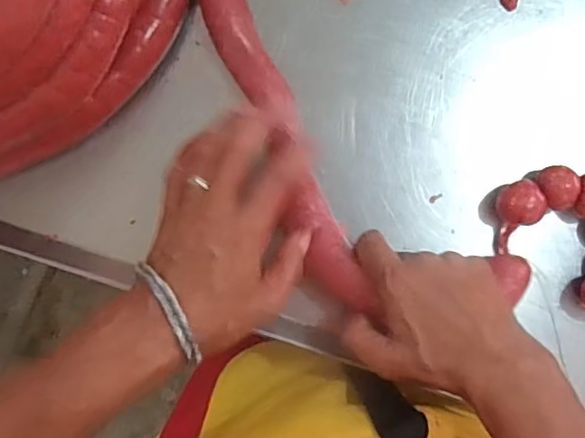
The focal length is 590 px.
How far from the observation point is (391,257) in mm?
384

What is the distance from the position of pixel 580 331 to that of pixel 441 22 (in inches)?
10.61

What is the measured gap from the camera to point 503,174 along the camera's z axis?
447mm

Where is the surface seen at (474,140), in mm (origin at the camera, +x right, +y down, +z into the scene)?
(145, -62, 446)

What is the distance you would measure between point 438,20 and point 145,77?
0.223 metres

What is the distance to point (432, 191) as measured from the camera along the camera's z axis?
1.468 feet

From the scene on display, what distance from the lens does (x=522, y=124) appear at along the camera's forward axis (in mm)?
448

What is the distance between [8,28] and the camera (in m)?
0.327

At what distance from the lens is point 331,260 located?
0.414 metres

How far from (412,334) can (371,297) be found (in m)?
0.051

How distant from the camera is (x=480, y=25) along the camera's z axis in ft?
1.444

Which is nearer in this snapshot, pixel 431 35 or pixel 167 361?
pixel 167 361

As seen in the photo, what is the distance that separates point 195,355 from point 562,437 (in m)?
0.213

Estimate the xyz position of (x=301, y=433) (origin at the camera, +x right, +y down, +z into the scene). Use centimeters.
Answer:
(0.9, 14.3, 40.1)

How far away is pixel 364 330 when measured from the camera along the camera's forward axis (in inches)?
15.32

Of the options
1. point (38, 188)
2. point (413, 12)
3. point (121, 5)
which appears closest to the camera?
point (121, 5)

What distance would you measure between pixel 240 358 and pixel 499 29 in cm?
35.1

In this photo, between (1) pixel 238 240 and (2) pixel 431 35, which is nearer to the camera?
(1) pixel 238 240

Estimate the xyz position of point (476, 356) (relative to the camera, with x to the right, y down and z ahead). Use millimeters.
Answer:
(111, 82, 340)

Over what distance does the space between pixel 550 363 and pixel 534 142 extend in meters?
0.191

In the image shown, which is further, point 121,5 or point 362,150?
point 362,150

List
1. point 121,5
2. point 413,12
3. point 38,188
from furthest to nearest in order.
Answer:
point 38,188 → point 413,12 → point 121,5

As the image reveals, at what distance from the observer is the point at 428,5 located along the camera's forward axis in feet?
1.444
